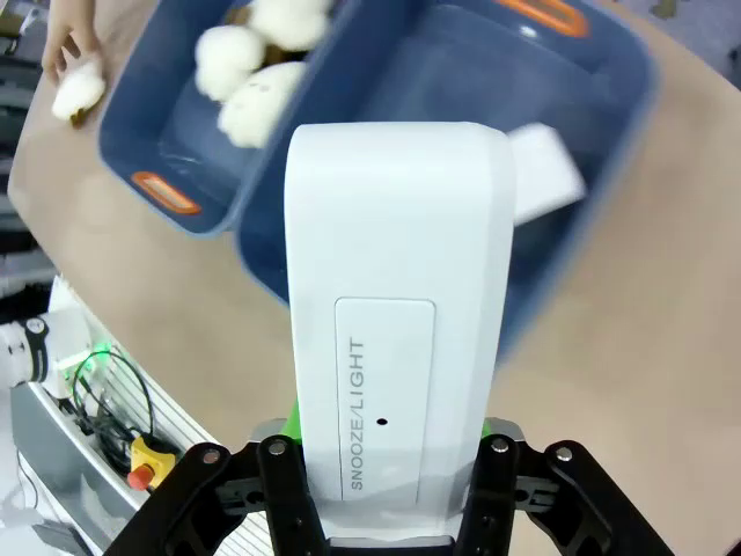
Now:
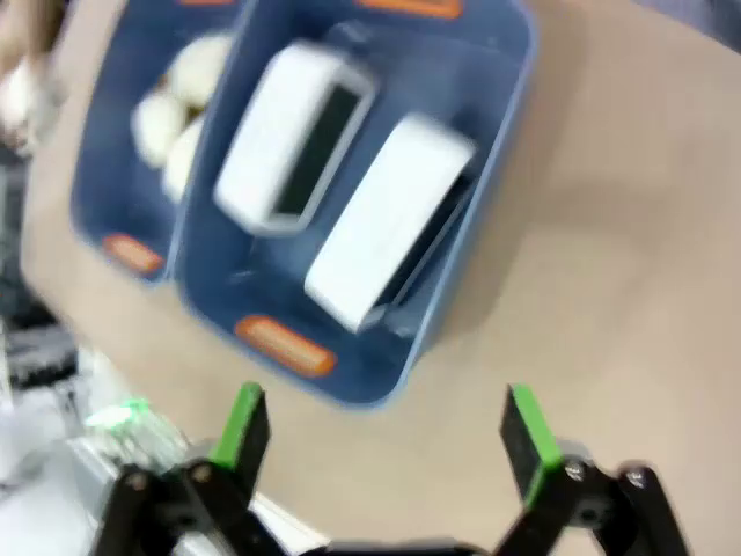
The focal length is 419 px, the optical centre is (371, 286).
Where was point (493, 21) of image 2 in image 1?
[610, 51]
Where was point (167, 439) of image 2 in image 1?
[129, 389]
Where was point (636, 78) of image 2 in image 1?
[701, 131]
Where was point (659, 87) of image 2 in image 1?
[718, 145]
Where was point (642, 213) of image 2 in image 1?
[684, 250]
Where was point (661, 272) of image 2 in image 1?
[689, 303]
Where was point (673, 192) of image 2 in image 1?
[711, 238]
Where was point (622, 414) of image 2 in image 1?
[634, 421]
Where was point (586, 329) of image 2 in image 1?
[620, 342]
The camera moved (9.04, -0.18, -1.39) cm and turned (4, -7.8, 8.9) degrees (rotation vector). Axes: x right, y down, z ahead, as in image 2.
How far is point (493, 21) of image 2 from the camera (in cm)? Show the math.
In image 1: (610, 51)
Lens distortion: too large to triangulate
Depth ≈ 22.8 cm
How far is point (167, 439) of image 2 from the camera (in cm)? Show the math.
In image 1: (129, 389)
Lens distortion: too large to triangulate
Depth ≈ 75.6 cm
